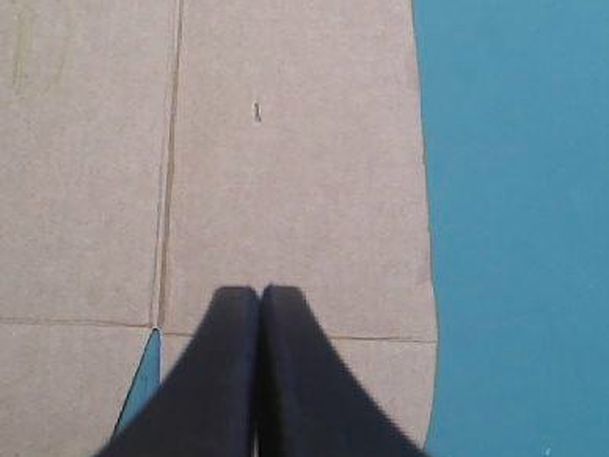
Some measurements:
What depth does the camera see the surface at (294, 159) at? Use cm.
Answer: Roughly 30.3 centimeters.
Not the pixel distance, the real one: how far is the surface at (578, 426) from the surface at (499, 404)? Use cm.
Answer: 2.8 centimeters or so.
Estimate, in the real 3D scene, the distance from the surface at (244, 360) to the surface at (231, 372). Use cm.
Answer: Close to 0.3 centimeters.
The surface at (294, 159) from the surface at (407, 420), distance? Use cm.
Answer: Approximately 10.2 centimeters.
Looking at this photo, what's the depth of the surface at (244, 360)? Use cm.
Answer: I'd say 9.7 centimeters.
